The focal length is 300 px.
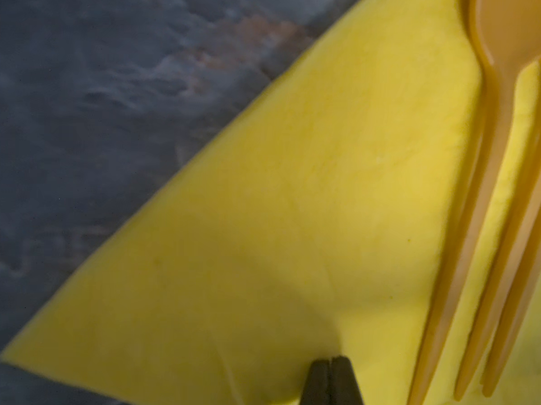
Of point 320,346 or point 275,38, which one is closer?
point 275,38

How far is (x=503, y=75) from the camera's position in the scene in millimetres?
72

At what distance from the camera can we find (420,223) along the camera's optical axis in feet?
0.282

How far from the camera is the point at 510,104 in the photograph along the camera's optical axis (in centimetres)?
7.4

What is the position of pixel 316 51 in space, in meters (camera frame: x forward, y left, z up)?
(0.065, -0.010, 0.030)

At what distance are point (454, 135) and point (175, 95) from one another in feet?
0.233

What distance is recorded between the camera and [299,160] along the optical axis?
0.071 metres

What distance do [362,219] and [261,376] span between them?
5.2 centimetres

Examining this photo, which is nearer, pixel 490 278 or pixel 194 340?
pixel 194 340

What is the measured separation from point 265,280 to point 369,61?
5.6 centimetres

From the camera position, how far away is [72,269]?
0.232 ft

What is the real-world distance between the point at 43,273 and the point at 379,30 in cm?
8.5

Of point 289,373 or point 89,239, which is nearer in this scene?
point 89,239

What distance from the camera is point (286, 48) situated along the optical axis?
2.57 inches

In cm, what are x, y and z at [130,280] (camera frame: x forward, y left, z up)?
(7.2, 2.9, -1.6)

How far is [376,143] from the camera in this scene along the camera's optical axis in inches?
2.91

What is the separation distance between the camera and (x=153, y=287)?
0.242 ft

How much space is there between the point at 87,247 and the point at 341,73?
64 mm

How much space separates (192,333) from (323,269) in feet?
0.118

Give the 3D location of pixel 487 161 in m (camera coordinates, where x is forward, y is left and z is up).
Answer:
(0.079, -0.063, 0.011)

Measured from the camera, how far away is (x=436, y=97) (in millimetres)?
73
